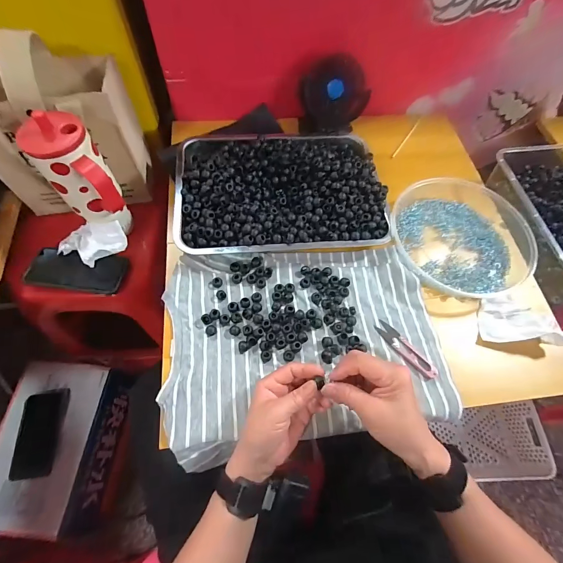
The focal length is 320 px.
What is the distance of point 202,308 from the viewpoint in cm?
47.0

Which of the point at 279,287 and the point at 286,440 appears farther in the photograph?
the point at 279,287

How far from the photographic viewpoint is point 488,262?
0.52 m

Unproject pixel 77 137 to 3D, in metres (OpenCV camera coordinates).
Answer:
(-0.288, -0.204, 0.450)

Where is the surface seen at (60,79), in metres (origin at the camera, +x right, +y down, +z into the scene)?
(-0.348, -0.319, 0.502)

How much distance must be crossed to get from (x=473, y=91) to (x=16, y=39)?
81.4cm

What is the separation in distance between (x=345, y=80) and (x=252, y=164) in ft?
0.74

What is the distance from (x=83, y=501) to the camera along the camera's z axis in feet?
2.24

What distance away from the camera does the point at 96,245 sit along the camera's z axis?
0.58 m

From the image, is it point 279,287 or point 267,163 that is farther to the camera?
point 267,163

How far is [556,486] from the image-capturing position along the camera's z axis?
0.86 meters

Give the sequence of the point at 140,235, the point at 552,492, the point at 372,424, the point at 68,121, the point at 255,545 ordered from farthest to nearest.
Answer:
the point at 552,492
the point at 140,235
the point at 68,121
the point at 255,545
the point at 372,424

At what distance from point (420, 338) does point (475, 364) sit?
22.8cm

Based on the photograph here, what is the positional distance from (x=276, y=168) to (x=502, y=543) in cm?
55.9

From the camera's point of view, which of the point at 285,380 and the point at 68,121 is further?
the point at 68,121

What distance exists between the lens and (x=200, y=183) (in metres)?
0.51

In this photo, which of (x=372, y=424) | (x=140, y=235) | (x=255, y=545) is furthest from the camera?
(x=140, y=235)

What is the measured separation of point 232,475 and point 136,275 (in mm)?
429

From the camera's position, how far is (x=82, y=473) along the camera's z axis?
674 mm

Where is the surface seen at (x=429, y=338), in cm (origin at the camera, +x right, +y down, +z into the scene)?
(21.6, 8.4, 46.6)

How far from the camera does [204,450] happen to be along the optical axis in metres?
0.40

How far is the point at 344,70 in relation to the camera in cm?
55.0

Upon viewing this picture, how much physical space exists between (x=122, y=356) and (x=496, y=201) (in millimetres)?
881
